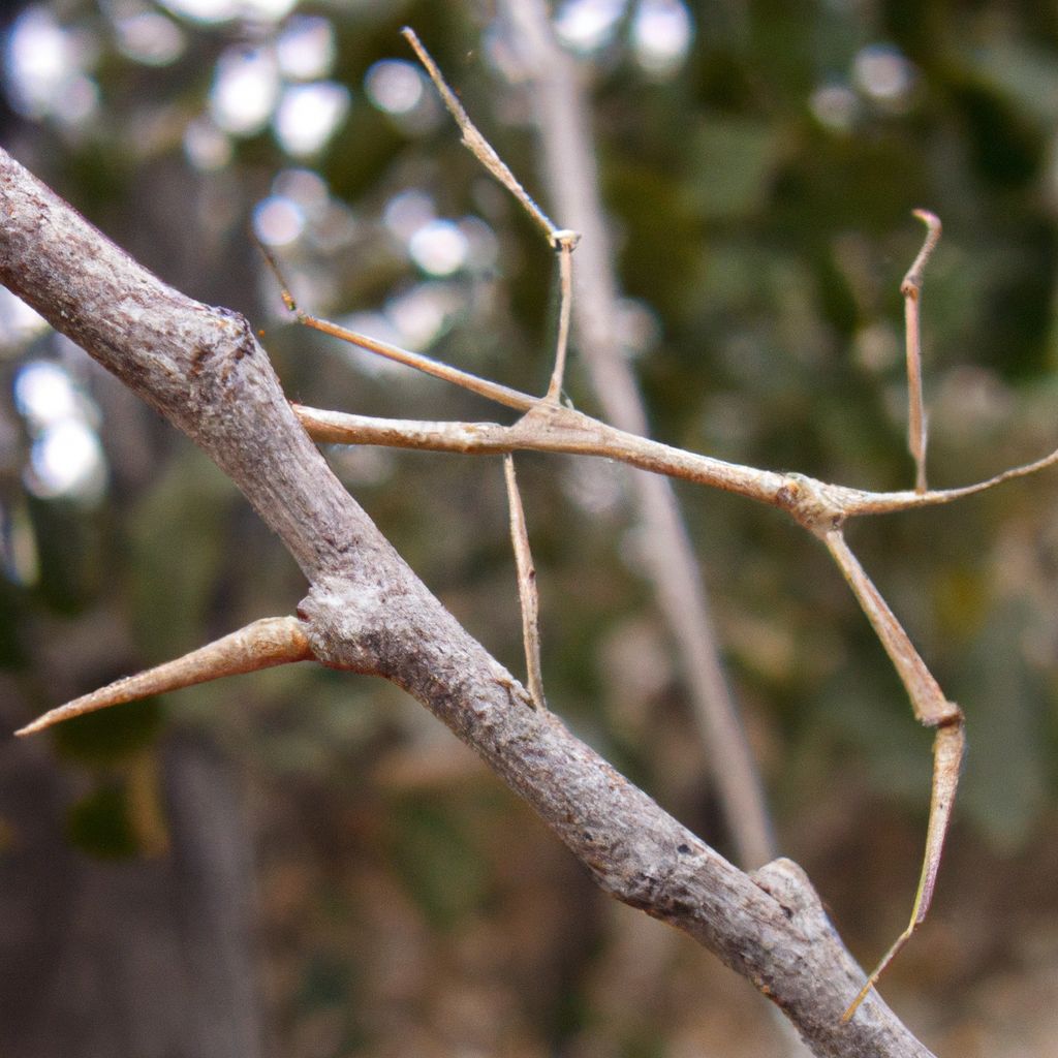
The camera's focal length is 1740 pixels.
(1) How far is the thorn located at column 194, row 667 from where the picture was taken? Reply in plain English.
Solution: About 0.142 m.
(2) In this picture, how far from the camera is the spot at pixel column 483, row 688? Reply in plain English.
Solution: Looks like 0.147 m.
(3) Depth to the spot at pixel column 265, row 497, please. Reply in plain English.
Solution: Depth: 0.146 m.
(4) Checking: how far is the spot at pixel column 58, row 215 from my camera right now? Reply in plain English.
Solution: The depth is 0.144 m.
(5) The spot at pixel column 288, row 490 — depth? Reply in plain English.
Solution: Maybe 0.146 m.
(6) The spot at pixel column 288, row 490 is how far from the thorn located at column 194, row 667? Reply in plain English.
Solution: Best guess: 0.017 m.
